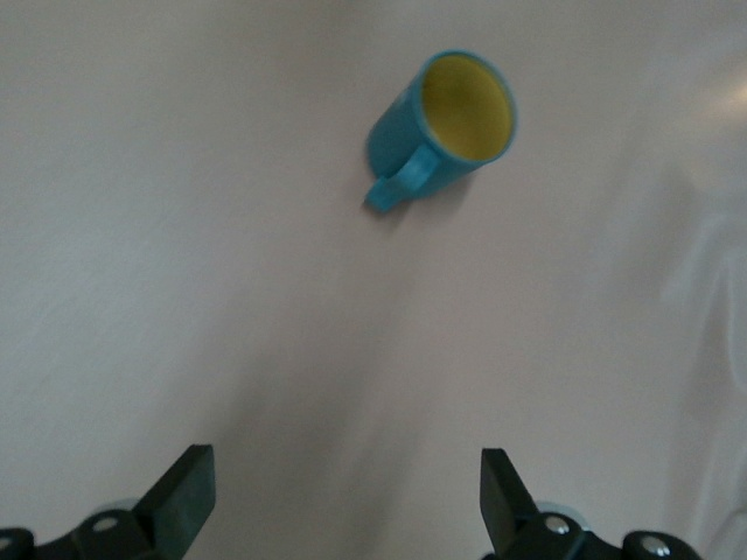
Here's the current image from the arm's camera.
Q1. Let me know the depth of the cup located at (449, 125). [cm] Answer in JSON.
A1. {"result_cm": 34.3}

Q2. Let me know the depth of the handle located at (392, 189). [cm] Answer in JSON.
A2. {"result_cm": 32.2}

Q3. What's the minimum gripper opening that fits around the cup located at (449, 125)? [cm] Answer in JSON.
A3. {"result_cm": 7.0}

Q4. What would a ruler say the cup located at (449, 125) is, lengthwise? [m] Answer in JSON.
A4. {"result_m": 0.114}

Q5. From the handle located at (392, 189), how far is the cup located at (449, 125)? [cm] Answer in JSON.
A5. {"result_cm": 7.2}

